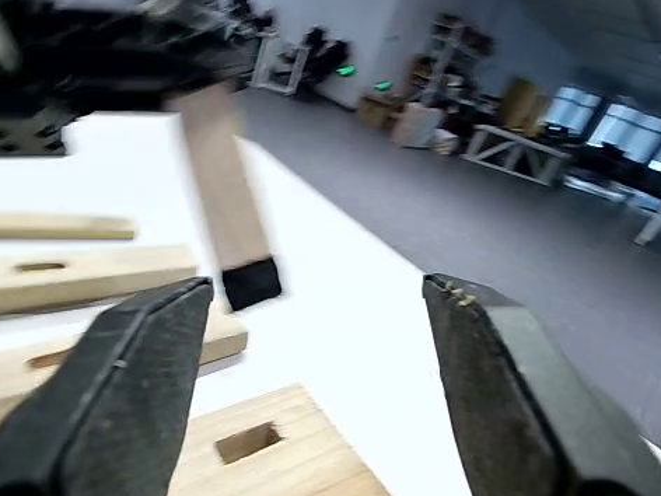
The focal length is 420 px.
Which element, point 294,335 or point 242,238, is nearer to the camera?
point 242,238

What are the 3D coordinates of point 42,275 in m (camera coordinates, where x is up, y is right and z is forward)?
(-0.019, -0.202, 0.284)

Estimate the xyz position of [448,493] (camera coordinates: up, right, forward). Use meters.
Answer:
(-0.153, 0.073, 0.266)

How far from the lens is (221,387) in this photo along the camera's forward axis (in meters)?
0.273

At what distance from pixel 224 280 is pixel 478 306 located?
0.114 m

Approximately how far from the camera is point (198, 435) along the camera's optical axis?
0.673 ft

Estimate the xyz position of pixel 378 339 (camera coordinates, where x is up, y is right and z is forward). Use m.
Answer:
(-0.083, 0.043, 0.386)

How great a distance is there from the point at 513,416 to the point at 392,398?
0.279 meters

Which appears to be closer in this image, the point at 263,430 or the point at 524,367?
the point at 524,367

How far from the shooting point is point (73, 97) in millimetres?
143

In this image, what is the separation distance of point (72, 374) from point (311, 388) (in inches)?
10.22

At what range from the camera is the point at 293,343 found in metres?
0.337

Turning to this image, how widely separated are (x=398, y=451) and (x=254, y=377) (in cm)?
10.8

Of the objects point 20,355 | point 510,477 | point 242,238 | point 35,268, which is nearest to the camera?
point 510,477

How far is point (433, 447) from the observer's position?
0.295 metres

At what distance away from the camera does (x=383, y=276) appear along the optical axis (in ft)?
1.644

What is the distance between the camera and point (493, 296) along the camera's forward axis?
0.082 m

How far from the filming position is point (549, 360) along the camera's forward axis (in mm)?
64

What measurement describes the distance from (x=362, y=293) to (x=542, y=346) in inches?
15.03

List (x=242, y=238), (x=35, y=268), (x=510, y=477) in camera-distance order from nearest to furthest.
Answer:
1. (x=510, y=477)
2. (x=242, y=238)
3. (x=35, y=268)

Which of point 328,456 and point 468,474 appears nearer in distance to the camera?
point 468,474

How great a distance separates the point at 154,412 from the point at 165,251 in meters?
0.316

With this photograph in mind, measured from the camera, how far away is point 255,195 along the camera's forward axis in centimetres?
17.1
